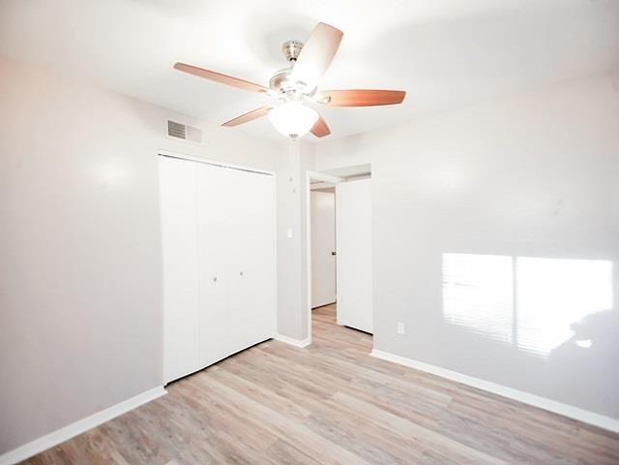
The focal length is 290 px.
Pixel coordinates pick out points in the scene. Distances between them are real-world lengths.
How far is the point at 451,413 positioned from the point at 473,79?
2426 mm

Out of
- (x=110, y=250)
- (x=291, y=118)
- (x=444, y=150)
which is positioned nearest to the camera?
(x=291, y=118)

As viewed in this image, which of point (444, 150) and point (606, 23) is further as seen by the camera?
point (444, 150)

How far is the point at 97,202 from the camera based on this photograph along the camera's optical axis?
2.09m

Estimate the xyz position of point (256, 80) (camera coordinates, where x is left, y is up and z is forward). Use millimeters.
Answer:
(367, 1054, 2018)

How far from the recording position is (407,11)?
1396 mm

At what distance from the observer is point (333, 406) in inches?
88.7

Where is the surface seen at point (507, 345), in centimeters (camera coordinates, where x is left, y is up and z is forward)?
(-160, -91, 235)

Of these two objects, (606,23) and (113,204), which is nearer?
(606,23)

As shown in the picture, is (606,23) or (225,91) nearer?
(606,23)

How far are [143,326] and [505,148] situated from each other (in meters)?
3.26

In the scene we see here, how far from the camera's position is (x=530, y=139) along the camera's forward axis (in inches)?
88.0

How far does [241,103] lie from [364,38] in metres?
1.17

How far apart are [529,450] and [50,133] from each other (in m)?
3.66

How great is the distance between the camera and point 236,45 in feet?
5.37

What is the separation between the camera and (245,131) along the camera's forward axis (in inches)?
121

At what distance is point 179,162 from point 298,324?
2.14m

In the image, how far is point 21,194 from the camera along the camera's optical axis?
5.88ft

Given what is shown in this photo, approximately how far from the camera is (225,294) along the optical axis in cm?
303

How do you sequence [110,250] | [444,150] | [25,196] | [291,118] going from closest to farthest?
[291,118], [25,196], [110,250], [444,150]

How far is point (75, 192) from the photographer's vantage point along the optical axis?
2000 mm

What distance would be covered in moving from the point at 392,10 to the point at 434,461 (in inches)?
97.0

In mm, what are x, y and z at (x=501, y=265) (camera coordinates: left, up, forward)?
(-1572, -273, 2371)
